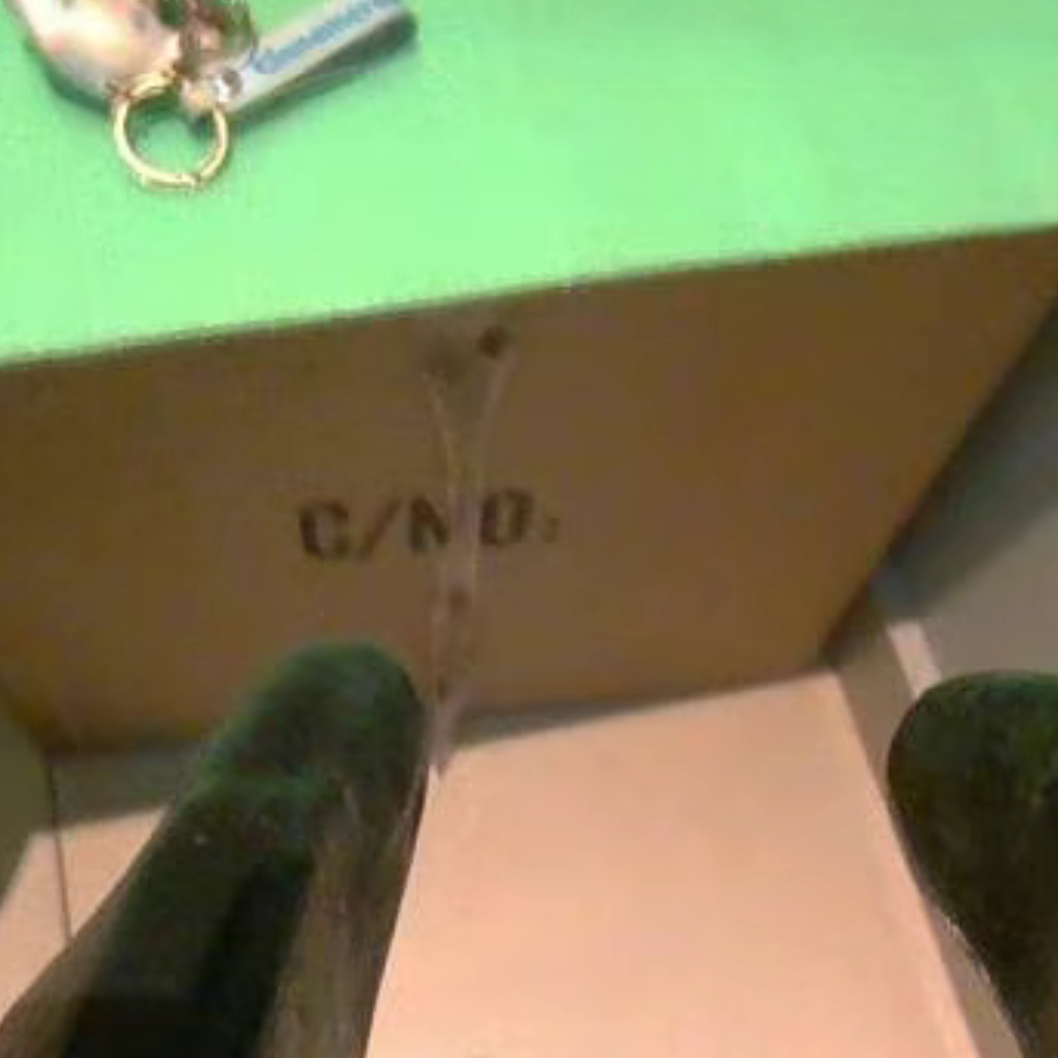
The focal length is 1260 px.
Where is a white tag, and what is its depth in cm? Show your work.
Position in the image: (362, 20)
Edge pixels: (187, 110), (402, 2)
Apparent span = sqrt((402 - 187)^2 + (110 - 2)^2) = 241 px
Real span ≈ 6.4 cm
Depth = focal length * real span / apparent span = 1260 * 6.4 / 241 = 33.5 cm
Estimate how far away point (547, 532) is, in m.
0.565
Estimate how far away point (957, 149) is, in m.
0.334
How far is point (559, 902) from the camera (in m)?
0.734
